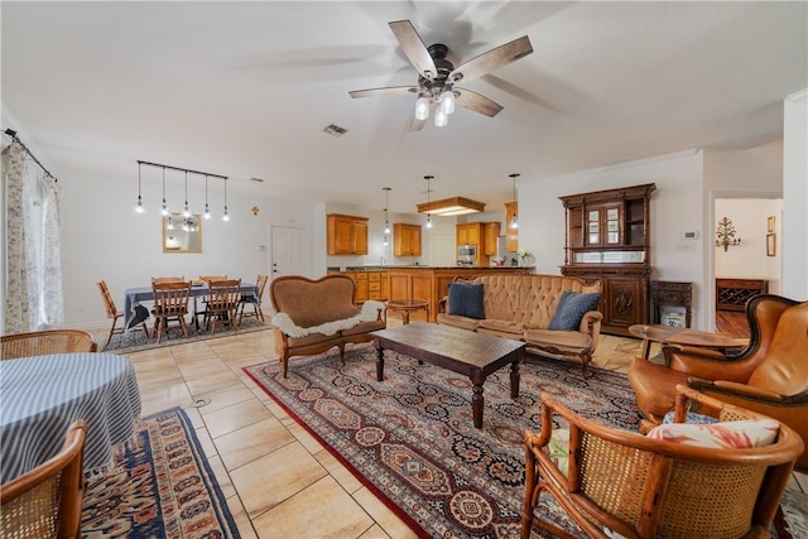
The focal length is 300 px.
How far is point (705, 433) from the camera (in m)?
0.84
